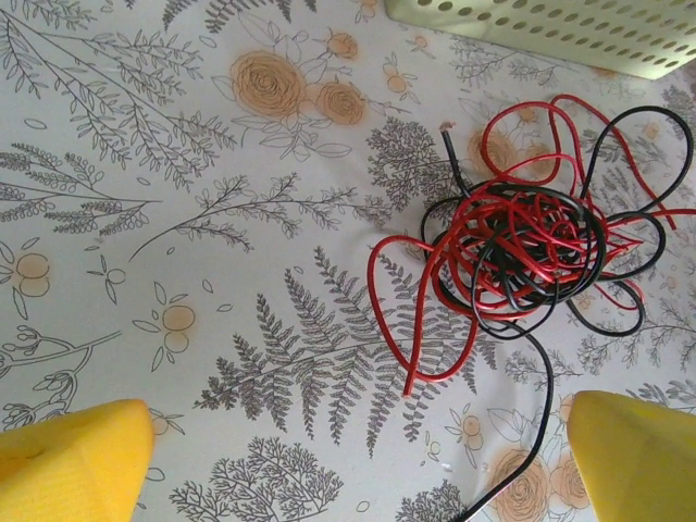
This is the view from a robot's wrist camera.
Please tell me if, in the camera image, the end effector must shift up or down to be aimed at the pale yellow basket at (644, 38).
Should be up.
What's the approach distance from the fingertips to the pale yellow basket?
Looks like 279 mm.
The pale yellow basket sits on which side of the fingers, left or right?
I'd say right.
